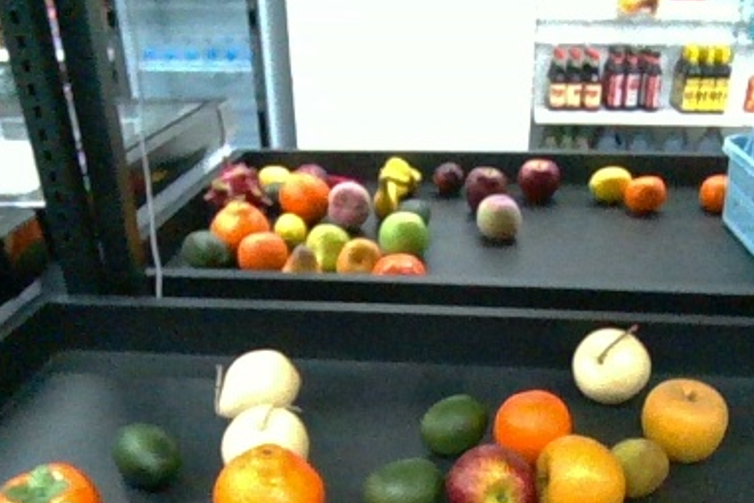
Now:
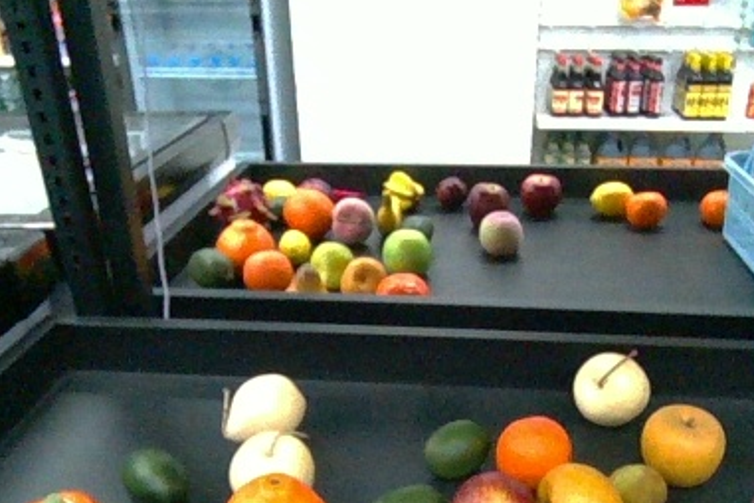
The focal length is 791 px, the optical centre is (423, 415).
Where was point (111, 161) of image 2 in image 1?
[104, 142]
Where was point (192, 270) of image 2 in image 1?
[186, 252]
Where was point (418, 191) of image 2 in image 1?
[415, 177]
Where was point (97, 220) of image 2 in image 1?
[90, 201]
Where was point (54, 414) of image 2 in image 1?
[44, 392]
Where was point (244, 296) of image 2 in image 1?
[238, 276]
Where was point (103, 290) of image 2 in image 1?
[95, 269]
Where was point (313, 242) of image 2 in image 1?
[309, 225]
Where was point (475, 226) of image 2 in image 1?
[473, 210]
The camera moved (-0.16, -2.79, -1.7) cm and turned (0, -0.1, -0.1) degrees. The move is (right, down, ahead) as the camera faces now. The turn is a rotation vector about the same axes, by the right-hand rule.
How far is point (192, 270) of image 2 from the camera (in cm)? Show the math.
Match in image 1: (186, 252)
Lens distortion: small
Without the rotation = (186, 252) rotated by (0, 0.1, 0.1) degrees = (188, 252)
Parallax in y = 252 − 270 = -18 px
Pixels from centre = 252 − 415 = -163 px
Depth = (focal length × move down − pixels from centre × move ahead) ÷ parallax = (791 × (-2.79) − (-163) × (-1.7)) ÷ (-18) = (-2206.89 − 277.1) ÷ (-18) = -2483.99 ÷ (-18) = 138.0 cm
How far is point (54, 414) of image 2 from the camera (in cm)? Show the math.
Match in image 1: (44, 392)
Lens distortion: small
Without the rotation = (44, 392) rotated by (0, 0.1, 0.1) degrees = (46, 391)
Parallax in y = 391 − 414 = -23 px
Pixels from centre = 391 − 415 = -24 px
Depth = (focal length × move down − pixels from centre × move ahead) ÷ parallax = (791 × (-2.79) − (-24) × (-1.7)) ÷ (-23) = (-2206.89 − 40.8) ÷ (-23) = -2247.69 ÷ (-23) = 97.7 cm
